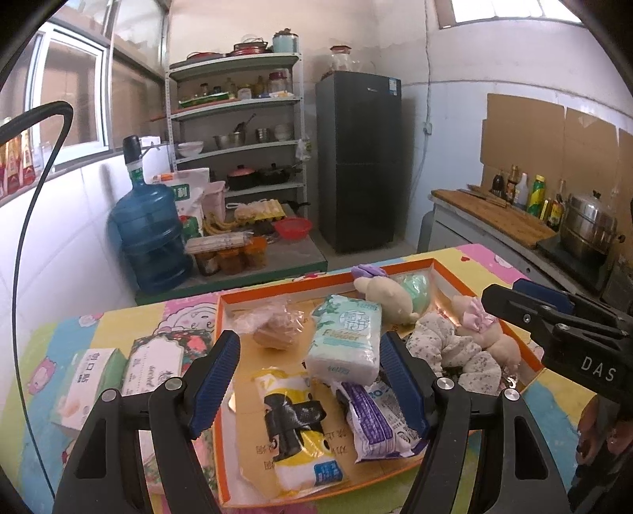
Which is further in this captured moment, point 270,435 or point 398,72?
point 398,72

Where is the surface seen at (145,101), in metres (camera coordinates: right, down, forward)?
(-1.326, -1.345, 1.244)

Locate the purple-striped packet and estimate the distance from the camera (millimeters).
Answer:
[377,415], 144 millimeters

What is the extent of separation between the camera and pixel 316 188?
214.9 cm

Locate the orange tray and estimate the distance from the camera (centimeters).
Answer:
(429,264), 33.0 centimeters

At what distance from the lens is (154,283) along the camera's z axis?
81.7cm

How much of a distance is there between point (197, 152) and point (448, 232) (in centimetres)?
172.8

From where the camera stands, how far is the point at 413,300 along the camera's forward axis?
0.242 meters

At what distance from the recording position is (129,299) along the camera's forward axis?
75.0 cm

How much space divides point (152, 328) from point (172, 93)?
1.997 meters

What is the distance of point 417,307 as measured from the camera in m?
0.242

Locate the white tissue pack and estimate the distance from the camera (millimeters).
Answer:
[345,336], 176 millimeters

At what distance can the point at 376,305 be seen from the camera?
0.694 ft

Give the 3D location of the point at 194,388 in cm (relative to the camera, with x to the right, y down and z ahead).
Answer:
(-4.1, 4.1, 7.1)

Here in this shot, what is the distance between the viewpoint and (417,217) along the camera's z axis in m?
1.971

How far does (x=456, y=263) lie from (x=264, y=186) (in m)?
1.685

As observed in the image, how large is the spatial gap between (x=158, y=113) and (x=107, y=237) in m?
1.536

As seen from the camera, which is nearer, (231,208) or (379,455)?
(379,455)

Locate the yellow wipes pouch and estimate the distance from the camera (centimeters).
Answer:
[295, 427], 14.1 centimeters

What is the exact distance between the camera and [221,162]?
71.63 inches

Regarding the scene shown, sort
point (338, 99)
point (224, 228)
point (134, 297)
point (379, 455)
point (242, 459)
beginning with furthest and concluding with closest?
point (338, 99)
point (224, 228)
point (134, 297)
point (242, 459)
point (379, 455)

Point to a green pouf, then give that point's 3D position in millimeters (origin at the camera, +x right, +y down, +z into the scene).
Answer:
(415,291), at (111, 22, 247)
